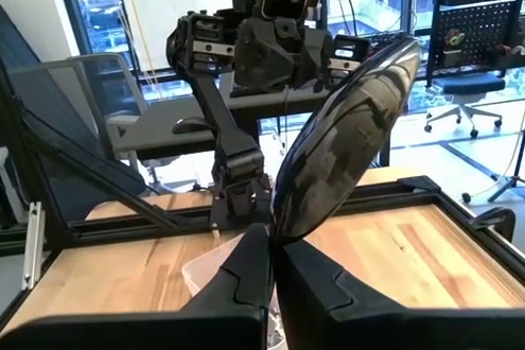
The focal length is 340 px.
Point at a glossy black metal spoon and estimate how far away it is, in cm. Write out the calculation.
Pixel: (343, 136)
Opposite edges: (273, 240), (408, 38)
Apparent span = √((408 − 273)² + (240 − 38)²) = 243 px
Real span ≈ 6.0 cm
Depth = focal length × real span ÷ apparent span = 340 × 6.0 ÷ 243 = 8.4 cm
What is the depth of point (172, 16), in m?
2.870
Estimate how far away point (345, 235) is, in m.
0.596
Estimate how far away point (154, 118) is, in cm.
125.8
